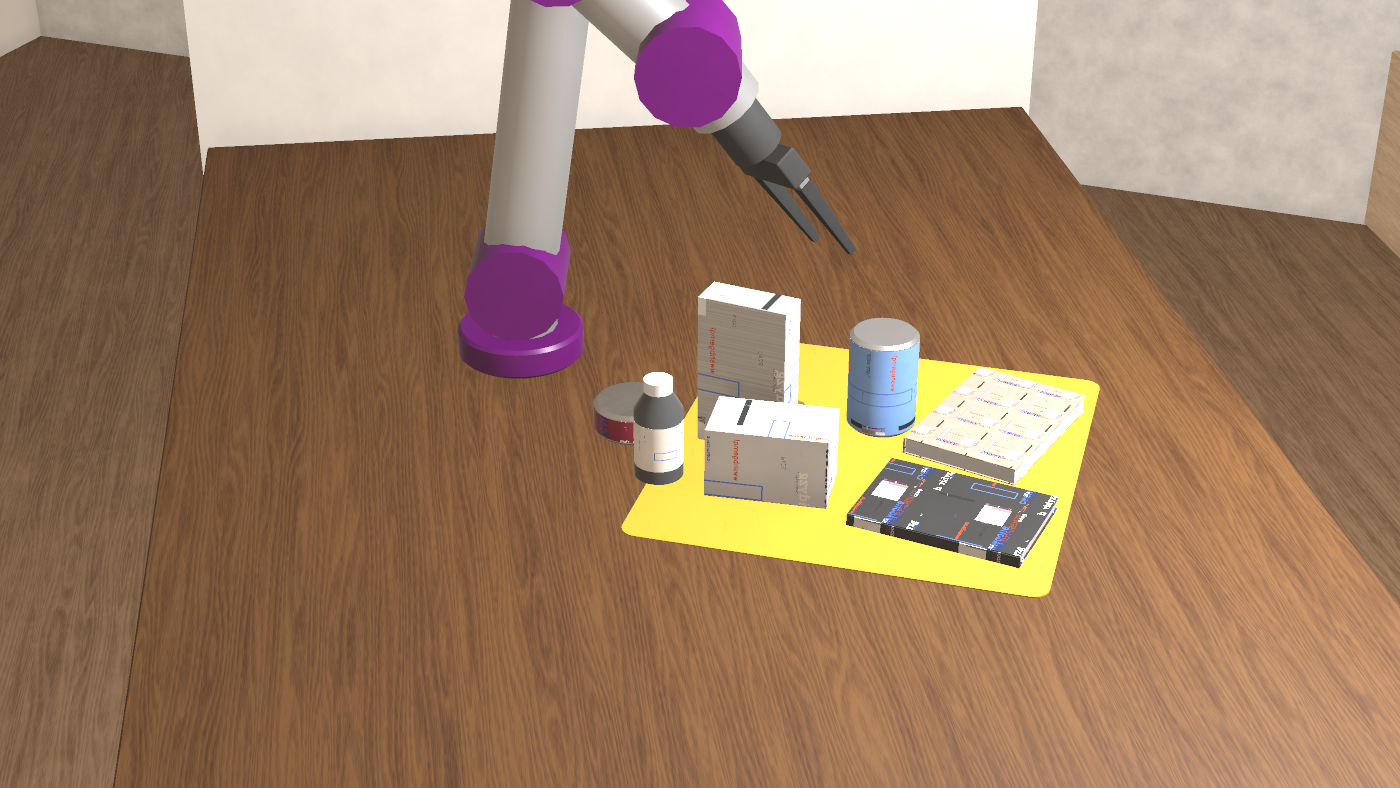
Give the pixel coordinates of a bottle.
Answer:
(658,432)

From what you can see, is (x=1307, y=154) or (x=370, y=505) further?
(x=1307, y=154)

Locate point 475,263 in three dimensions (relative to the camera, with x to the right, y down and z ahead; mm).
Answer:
(-248, -144, 2392)

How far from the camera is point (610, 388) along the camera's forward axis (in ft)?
7.674

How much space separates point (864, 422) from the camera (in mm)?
2308

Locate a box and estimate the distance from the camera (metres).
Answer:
[746,347], 2.232 metres

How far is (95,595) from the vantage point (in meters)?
3.341

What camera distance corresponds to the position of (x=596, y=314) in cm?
257.4

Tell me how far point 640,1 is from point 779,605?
0.642 metres

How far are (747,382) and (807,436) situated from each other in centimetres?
12.1

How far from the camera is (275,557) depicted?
2108 millimetres

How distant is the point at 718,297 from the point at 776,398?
0.398 ft

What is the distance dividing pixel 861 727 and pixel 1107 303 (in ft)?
2.959

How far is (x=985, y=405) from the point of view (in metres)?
2.338

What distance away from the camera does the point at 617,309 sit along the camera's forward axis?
101.82 inches

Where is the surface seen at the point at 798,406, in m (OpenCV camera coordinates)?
(0.101, 0.013, 2.213)

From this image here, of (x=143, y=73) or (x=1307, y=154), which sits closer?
(x=1307, y=154)

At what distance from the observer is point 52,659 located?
3.193 meters

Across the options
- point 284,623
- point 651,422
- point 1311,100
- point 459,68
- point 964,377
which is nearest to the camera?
point 284,623
